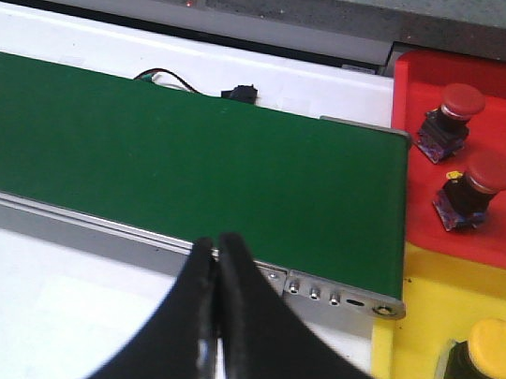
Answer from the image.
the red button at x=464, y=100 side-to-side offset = Right by 9 inches.
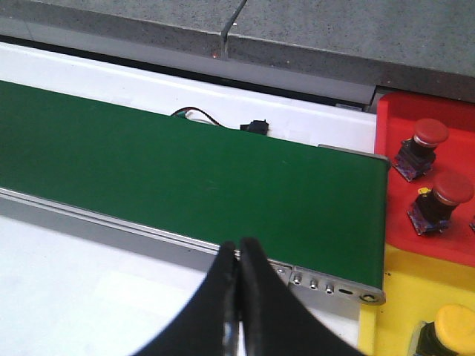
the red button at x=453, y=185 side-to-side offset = Right by 8 inches.
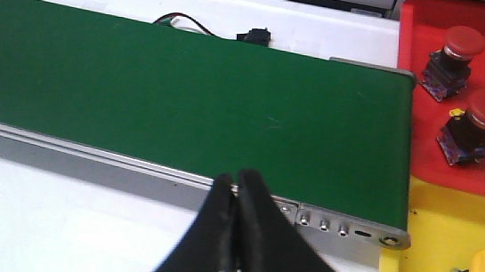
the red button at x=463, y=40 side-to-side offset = Right by 8 inches.
